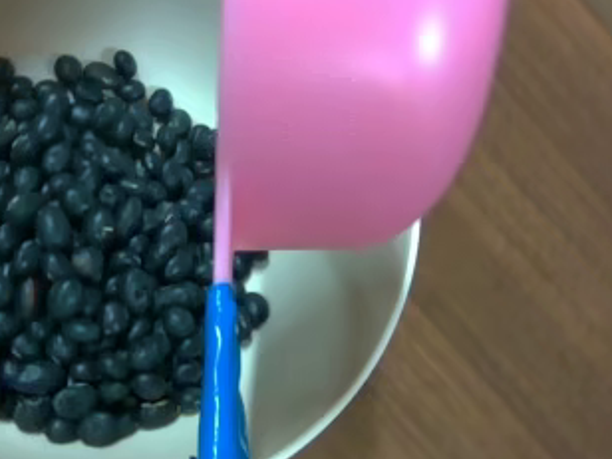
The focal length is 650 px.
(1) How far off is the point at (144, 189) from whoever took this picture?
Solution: 18.7 cm.
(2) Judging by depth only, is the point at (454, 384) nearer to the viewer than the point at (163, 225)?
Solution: No.
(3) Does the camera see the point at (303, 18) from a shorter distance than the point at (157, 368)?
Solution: Yes.
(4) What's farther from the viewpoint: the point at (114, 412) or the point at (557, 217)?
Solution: The point at (557, 217).
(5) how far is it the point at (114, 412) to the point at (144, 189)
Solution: 6.4 cm.
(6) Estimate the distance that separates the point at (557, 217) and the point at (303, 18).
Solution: 28.0 cm.
